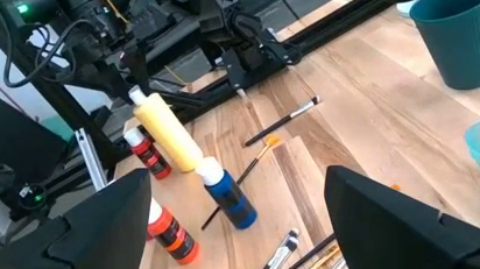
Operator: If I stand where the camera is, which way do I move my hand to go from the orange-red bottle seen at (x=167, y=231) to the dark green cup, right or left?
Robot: Right
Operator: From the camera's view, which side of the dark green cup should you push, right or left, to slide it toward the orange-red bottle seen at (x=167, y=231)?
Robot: Right
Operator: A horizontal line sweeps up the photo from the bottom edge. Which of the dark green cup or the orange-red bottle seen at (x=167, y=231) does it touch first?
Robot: The orange-red bottle
